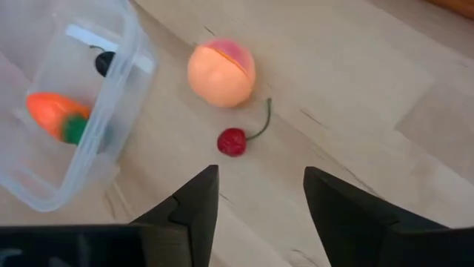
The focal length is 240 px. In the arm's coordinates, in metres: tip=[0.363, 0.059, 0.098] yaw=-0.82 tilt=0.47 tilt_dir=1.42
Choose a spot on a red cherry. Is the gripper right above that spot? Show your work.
Red cherry: pixel (231, 141)
Where the gripper would land: (284, 157)
Offset right in the picture ≈ -0.040 m
Offset up in the picture ≈ 0.014 m
Picture right, in the arm's axes = (cos(yaw), sin(yaw)) = (cos(-0.82), sin(-0.82)) = (0.682, -0.731)
Picture up, in the arm's axes = (-sin(yaw), cos(yaw)) = (0.731, 0.682)
Move = offset right * picture right + offset up * picture up = -0.040 * (0.682, -0.731) + 0.014 * (0.731, 0.682) = (-0.017, 0.039) m
Target = tip + move = (0.363, 0.059) + (-0.017, 0.039) = (0.346, 0.098) m
Distance to move = sqrt((-0.017)^2 + 0.039^2) = 0.043 m
Lined up (within 0.02 m)? 0.043 >= 0.02, so no
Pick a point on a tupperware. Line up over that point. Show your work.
Tupperware: pixel (112, 97)
Where the gripper would land: (284, 157)
Offset right in the picture ≈ -0.113 m
Offset up in the picture ≈ 0.046 m
Picture right, in the arm's axes = (cos(yaw), sin(yaw)) = (cos(-0.82), sin(-0.82)) = (0.682, -0.731)
Picture up, in the arm's axes = (-sin(yaw), cos(yaw)) = (0.731, 0.682)
Move = offset right * picture right + offset up * picture up = -0.113 * (0.682, -0.731) + 0.046 * (0.731, 0.682) = (-0.043, 0.114) m
Target = tip + move = (0.363, 0.059) + (-0.043, 0.114) = (0.320, 0.173) m
Distance to move = sqrt((-0.043)^2 + 0.114^2) = 0.122 m
Already lined up (within 0.02 m)? 0.122 >= 0.02, so no
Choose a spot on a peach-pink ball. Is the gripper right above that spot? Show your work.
Peach-pink ball: pixel (221, 73)
Where the gripper would land: (284, 157)
Offset right in the picture ≈ -0.040 m
Offset up in the picture ≈ 0.063 m
Picture right, in the arm's axes = (cos(yaw), sin(yaw)) = (cos(-0.82), sin(-0.82)) = (0.682, -0.731)
Picture up, in the arm's axes = (-sin(yaw), cos(yaw)) = (0.731, 0.682)
Move = offset right * picture right + offset up * picture up = -0.040 * (0.682, -0.731) + 0.063 * (0.731, 0.682) = (0.019, 0.072) m
Target = tip + move = (0.363, 0.059) + (0.019, 0.072) = (0.382, 0.131) m
Distance to move = sqrt(0.019^2 + 0.072^2) = 0.074 m
Lined up (within 0.02 m)? 0.074 >= 0.02, so no
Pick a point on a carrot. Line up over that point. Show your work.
Carrot: pixel (56, 114)
Where the gripper would land: (284, 157)
Offset right in the picture ≈ -0.189 m
Offset up in the picture ≈ 0.037 m
Picture right, in the arm's axes = (cos(yaw), sin(yaw)) = (cos(-0.82), sin(-0.82)) = (0.682, -0.731)
Picture up, in the arm's axes = (-sin(yaw), cos(yaw)) = (0.731, 0.682)
Move = offset right * picture right + offset up * picture up = -0.189 * (0.682, -0.731) + 0.037 * (0.731, 0.682) = (-0.102, 0.163) m
Target = tip + move = (0.363, 0.059) + (-0.102, 0.163) = (0.261, 0.222) m
Distance to move = sqrt((-0.102)^2 + 0.163^2) = 0.192 m
Already lined up (within 0.02 m)? 0.192 >= 0.02, so no
